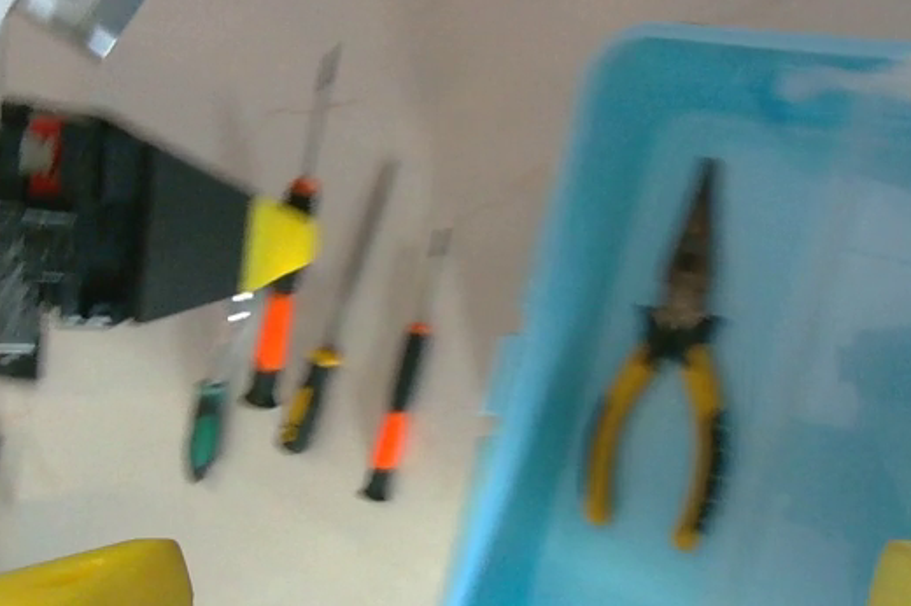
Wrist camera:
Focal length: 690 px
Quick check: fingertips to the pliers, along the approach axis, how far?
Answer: 7.4 in
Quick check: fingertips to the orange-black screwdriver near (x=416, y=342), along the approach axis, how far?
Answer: 9.6 in
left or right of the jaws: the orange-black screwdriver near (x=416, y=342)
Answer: left
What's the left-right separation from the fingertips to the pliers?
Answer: right by 2.4 in
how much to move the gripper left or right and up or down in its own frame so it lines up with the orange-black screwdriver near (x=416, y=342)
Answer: left by 2.3 in, then down by 3.6 in
